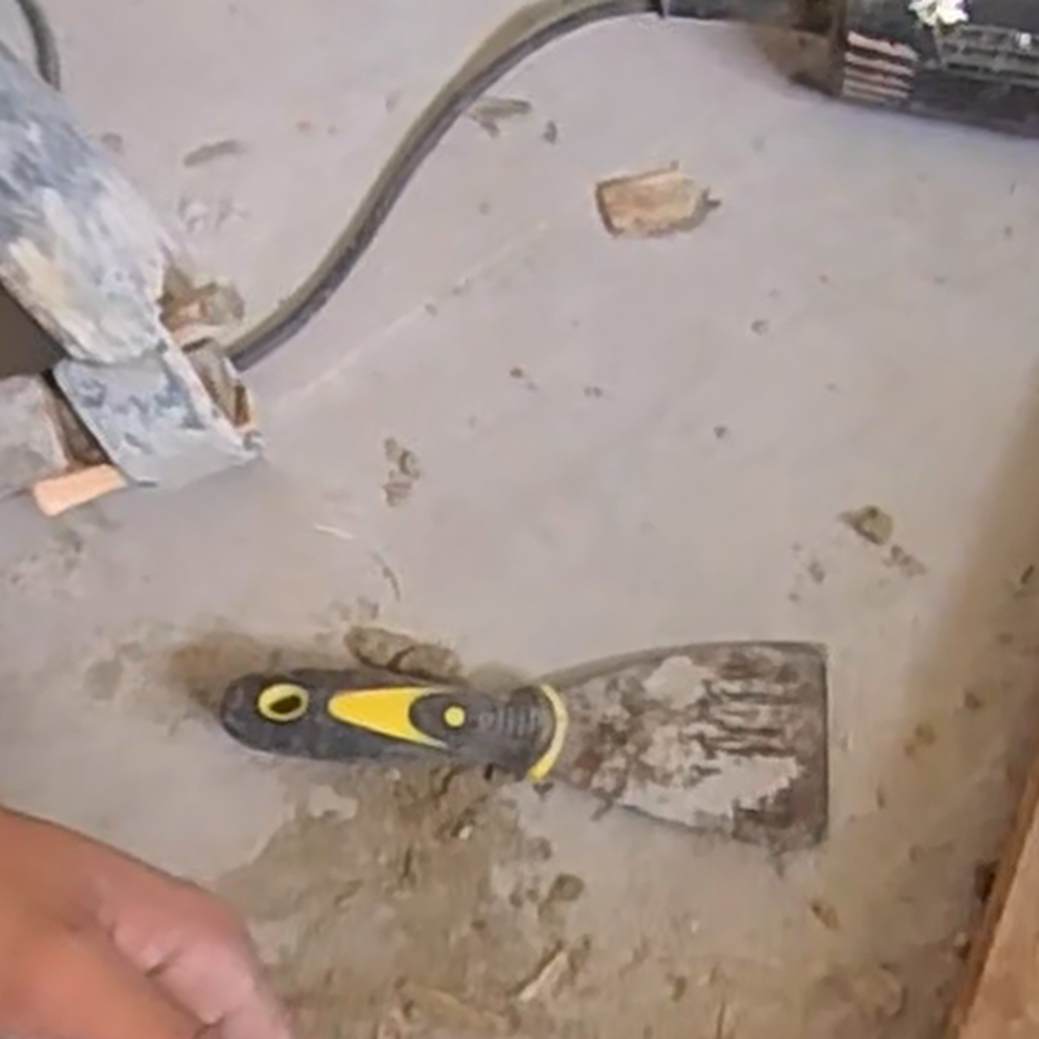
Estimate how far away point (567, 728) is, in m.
0.455
